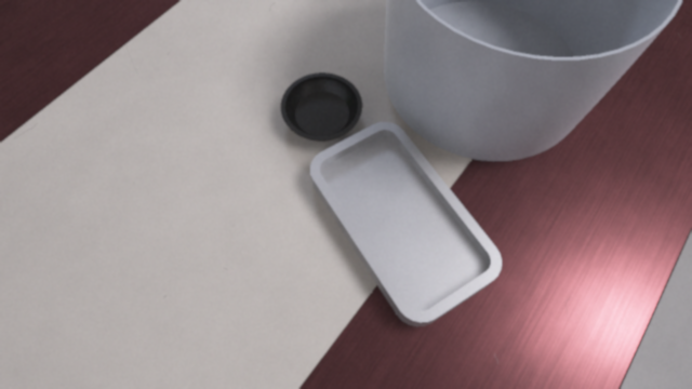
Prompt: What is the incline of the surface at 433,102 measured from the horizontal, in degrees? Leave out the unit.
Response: 87

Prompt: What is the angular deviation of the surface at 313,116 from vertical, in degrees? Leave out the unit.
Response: 90

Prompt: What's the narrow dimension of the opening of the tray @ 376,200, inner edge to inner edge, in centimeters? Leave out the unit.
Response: 6.8

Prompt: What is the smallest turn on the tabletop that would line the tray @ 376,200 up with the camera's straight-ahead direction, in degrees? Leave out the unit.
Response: 32

